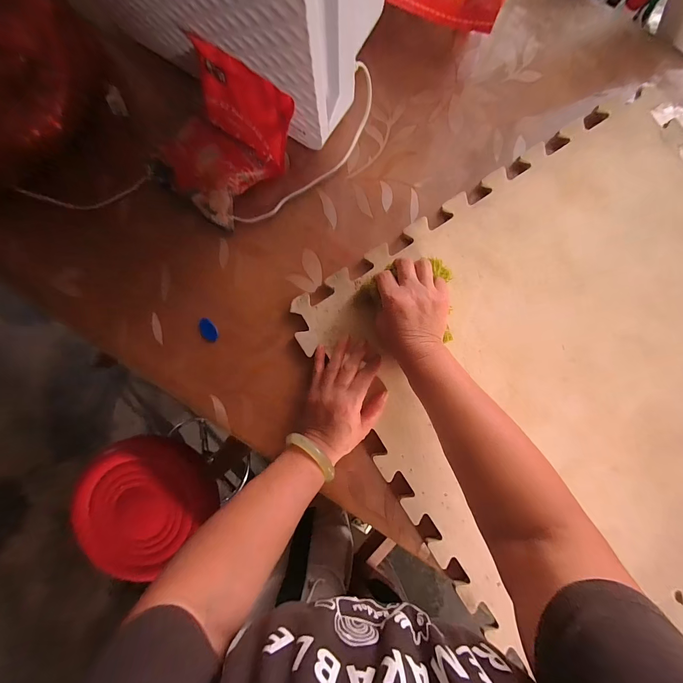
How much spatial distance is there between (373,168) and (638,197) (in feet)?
1.154

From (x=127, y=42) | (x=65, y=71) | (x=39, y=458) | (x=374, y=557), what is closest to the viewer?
(x=65, y=71)

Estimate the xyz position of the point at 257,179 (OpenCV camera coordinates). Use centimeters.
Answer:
(-11.4, -21.9, 41.8)

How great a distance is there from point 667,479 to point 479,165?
1.589 ft

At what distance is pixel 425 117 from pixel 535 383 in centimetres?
39.6

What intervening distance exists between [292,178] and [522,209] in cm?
31.6

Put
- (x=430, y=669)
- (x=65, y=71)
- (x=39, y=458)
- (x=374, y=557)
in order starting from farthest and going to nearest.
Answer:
(x=39, y=458), (x=374, y=557), (x=65, y=71), (x=430, y=669)

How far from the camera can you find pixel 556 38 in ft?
1.456

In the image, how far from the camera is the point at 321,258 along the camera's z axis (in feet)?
1.412

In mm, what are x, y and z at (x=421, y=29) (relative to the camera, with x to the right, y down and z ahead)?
(115, -444, 442)

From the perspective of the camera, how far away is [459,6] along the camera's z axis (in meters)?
0.373

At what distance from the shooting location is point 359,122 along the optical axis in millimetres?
423

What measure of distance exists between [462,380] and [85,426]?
4.396 feet

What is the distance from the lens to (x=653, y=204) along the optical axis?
40.8 cm

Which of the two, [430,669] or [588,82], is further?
[588,82]

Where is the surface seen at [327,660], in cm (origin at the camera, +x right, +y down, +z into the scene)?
(-0.9, 20.7, 20.1)

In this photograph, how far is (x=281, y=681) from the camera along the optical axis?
0.611 feet

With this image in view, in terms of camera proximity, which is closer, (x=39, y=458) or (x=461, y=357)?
(x=461, y=357)

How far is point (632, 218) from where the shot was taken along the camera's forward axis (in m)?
0.409

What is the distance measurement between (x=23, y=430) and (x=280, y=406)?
1134 mm

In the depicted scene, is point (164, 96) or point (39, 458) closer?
point (164, 96)

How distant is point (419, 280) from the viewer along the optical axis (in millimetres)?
352

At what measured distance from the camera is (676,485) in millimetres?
406
